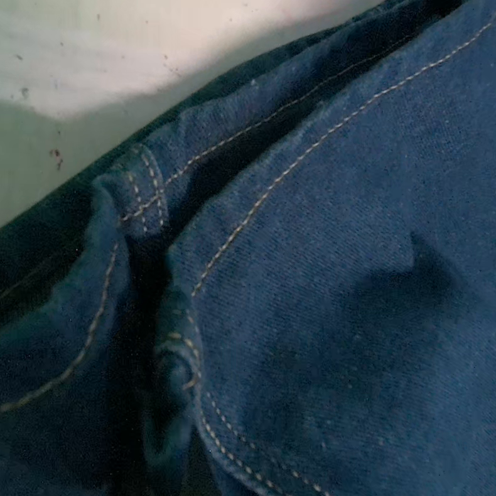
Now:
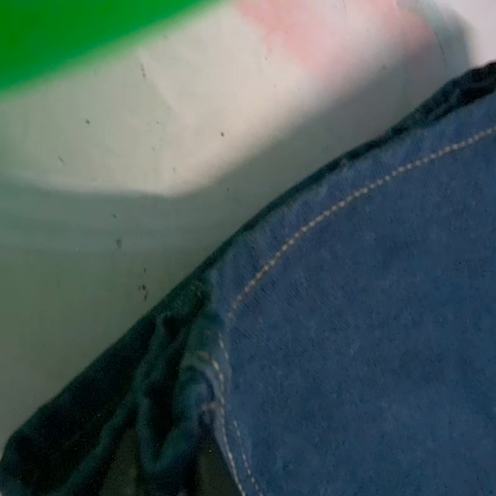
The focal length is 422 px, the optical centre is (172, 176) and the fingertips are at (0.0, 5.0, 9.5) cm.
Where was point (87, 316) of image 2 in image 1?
out of view
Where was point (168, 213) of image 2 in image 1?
[90, 69]
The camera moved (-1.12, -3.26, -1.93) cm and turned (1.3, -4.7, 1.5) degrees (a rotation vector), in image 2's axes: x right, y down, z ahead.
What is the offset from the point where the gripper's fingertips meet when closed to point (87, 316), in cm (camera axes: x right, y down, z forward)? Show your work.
In image 1: out of view, so can't triangulate
Estimated depth ≈ 11.5 cm
Right of the camera ≈ -2.3 cm
Down from the camera ≈ 3.6 cm
From the fingertips = (right, down, depth) - fingertips = (-2.3, 3.6, 11.5) - (0.0, 5.0, 9.5) = (-2.3, -1.4, 2.0) cm
If I closed now, would that point be between the fingertips? no
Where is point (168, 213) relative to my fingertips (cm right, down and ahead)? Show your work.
In image 1: (90, 69)
Lens distortion: small
Corrected for the turn = (90, 69) rotated by (-1.3, 4.7, -1.5) degrees = (123, 82)
Shift in y = 82 - 213 = -131 px
Pixels from centre = 82 - 176 = -94 px
Depth = (focal length * move down - pixels from centre * move ahead) / shift = (422 * (-3.26) - (-94) * (-1.93)) / (-131) = (-1375.72 - 181.42) / (-131) = -1557.14 / (-131) = 11.9 cm
Right of the camera = (x - centre x) * depth / focal length = (168 - 172) * 11.9 / 422 = -0.1 cm
Down from the camera = (y - centre y) * depth / focal length = (213 - 176) * 11.9 / 422 = 1.0 cm
From the fingertips = (right, down, depth) - fingertips = (-0.1, 1.0, 11.9) - (0.0, 5.0, 9.5) = (-0.1, -4.0, 2.4) cm
If I closed now, would that point be between the fingertips? no
